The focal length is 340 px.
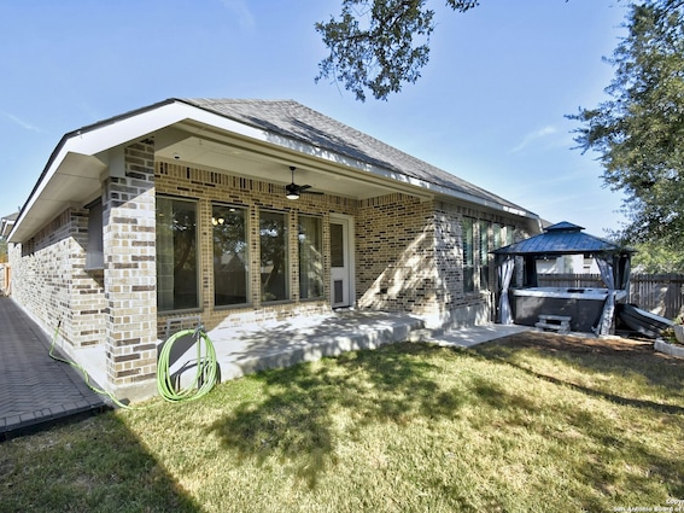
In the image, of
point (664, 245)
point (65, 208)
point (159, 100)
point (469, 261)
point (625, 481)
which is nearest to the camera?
point (625, 481)

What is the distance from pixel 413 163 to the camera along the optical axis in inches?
385

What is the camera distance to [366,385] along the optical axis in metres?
4.28

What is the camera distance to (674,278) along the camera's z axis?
369 inches

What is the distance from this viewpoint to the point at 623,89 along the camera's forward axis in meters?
7.42

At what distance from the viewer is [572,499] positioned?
7.55ft

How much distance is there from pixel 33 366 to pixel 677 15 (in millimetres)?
10546

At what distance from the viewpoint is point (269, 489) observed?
7.62ft

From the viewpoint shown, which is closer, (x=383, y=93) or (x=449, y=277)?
(x=383, y=93)

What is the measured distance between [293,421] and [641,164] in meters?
7.71

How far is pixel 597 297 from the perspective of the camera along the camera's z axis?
7.99m

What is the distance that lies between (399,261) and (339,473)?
634 cm

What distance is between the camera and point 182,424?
10.3 ft

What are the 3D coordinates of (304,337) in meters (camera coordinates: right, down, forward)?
(-0.65, 1.39, 5.94)

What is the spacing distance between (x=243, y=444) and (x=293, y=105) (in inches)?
308

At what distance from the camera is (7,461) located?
2.53 m

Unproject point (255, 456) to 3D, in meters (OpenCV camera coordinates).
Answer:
(-0.69, 1.58, 2.70)

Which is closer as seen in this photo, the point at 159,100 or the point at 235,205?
the point at 159,100

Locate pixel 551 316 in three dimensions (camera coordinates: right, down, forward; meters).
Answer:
(5.10, 1.46, 8.56)

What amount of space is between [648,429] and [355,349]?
3.74 meters

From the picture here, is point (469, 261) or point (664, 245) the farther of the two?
point (469, 261)

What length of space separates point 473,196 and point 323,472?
24.4ft

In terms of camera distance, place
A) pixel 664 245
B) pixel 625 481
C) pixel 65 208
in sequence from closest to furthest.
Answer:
pixel 625 481
pixel 65 208
pixel 664 245
